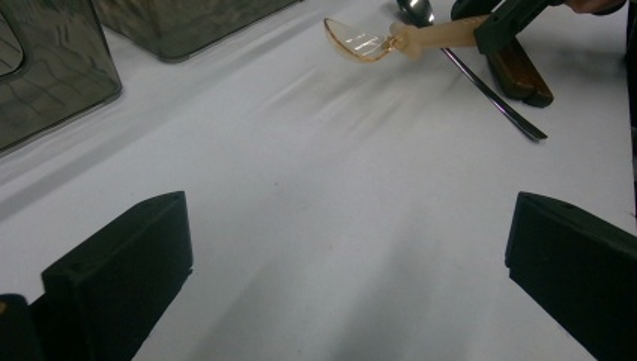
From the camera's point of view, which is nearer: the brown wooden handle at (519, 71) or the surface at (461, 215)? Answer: The surface at (461, 215).
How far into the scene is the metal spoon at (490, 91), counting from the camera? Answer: ~22.9 cm.
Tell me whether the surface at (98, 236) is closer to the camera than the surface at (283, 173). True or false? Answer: True.
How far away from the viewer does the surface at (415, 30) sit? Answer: ~18.4 cm.
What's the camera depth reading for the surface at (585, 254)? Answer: ~6.0 cm.
